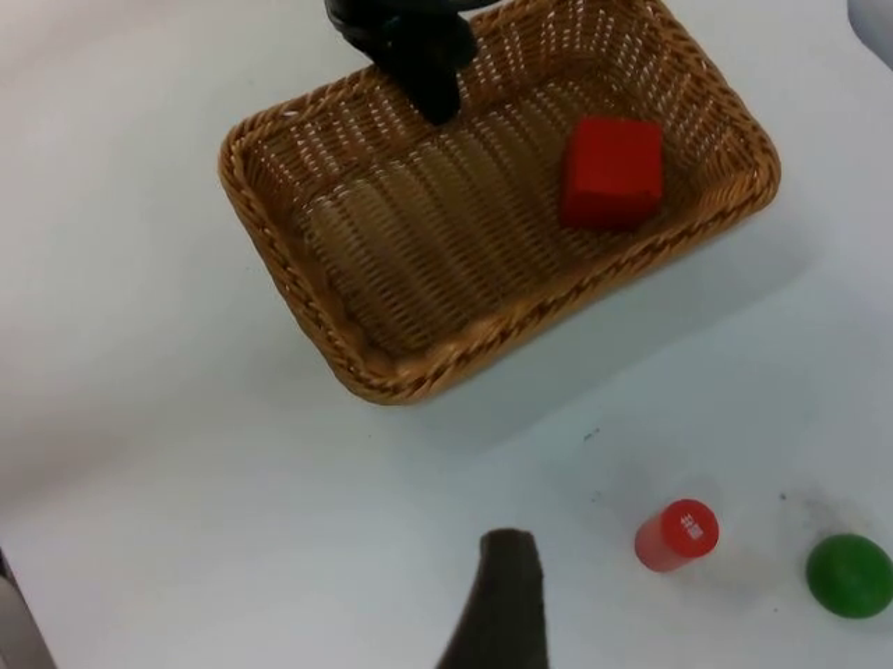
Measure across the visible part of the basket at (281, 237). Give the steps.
True size ≈ 29.8 cm
Opposite edges: (280, 290), (707, 57)
Size in the image = sqrt((707 - 280)^2 + (290 - 57)^2) = 486 px
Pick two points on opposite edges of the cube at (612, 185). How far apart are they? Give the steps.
True size ≈ 6.5 cm
Opposite edges: (610, 229), (616, 119)
Size in the image = sqrt((616 - 610)^2 + (229 - 119)^2) = 110 px
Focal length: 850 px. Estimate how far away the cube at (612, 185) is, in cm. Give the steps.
Distance = focal length * true size / size in the image = 850 * 6.5 / 110 = 50.2 cm
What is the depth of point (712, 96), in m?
0.52
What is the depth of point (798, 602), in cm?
47.1
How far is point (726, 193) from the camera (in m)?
0.52
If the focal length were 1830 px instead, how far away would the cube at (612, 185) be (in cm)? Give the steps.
Distance = focal length * true size / size in the image = 1830 * 6.5 / 110 = 108.1 cm
